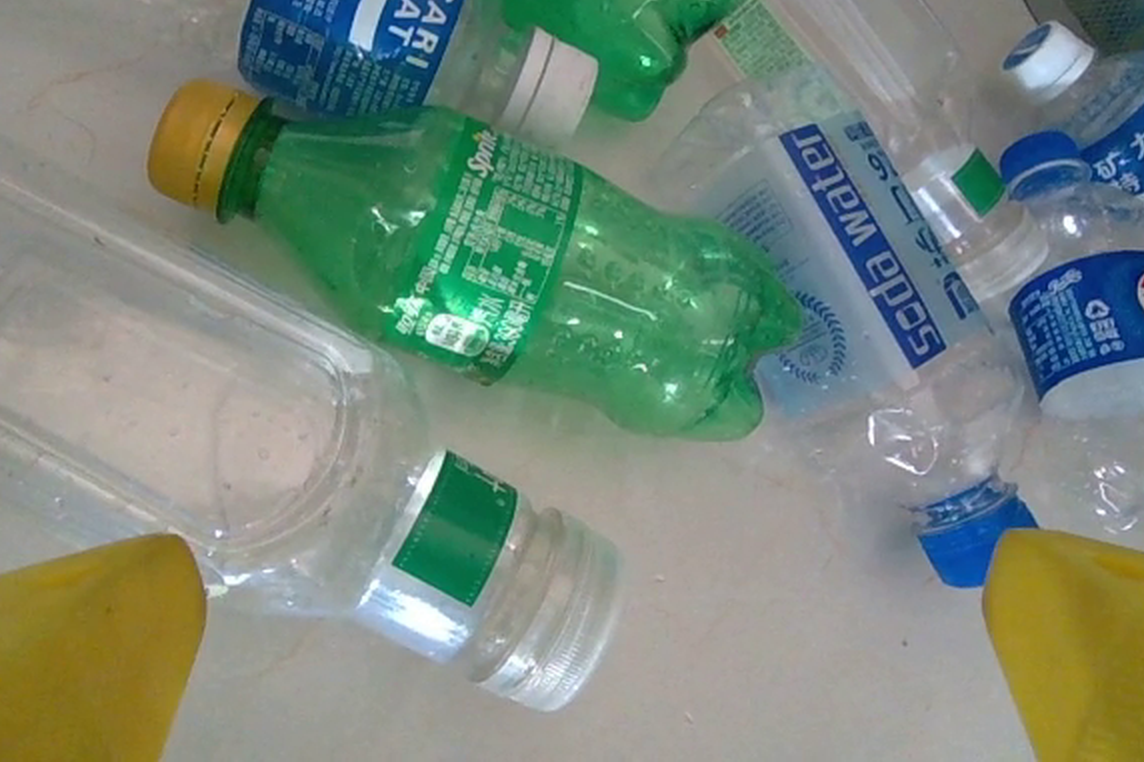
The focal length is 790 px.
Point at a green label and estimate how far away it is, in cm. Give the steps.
Position in the image: (451, 551)
Endpoints: (432, 586), (487, 475)
Size in the image = √((487 − 432)² + (586 − 475)²) = 124 px
Physical size ≈ 2.5 cm
Distance from the camera = focal length × physical size / size in the image = 790 × 2.5 / 124 = 15.9 cm
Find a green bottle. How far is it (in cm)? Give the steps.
Position in the image: (465, 247)
Endpoints: (161, 120), (753, 367)
Size in the image = √((753 − 161)² + (367 − 120)²) = 641 px
Physical size ≈ 15.1 cm
Distance from the camera = focal length × physical size / size in the image = 790 × 15.1 / 641 = 18.6 cm
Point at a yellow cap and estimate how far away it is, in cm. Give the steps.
Position in the image: (207, 113)
Endpoints: (173, 199), (220, 84)
Size in the image = √((220 − 173)² + (199 − 84)²) = 124 px
Physical size ≈ 2.8 cm
Distance from the camera = focal length × physical size / size in the image = 790 × 2.8 / 124 = 17.8 cm
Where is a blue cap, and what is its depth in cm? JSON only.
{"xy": [1047, 147], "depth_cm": 32.2}
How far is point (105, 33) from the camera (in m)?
0.219
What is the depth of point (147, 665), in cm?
8.4
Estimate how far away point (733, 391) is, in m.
0.198
